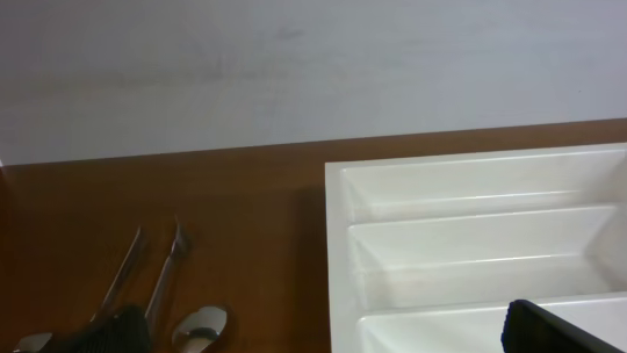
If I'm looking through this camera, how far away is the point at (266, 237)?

41.3 cm

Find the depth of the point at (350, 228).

33.5 cm

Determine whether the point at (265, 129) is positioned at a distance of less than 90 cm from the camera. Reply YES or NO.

YES

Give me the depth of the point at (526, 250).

34.0 cm

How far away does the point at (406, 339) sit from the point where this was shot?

24.3 cm

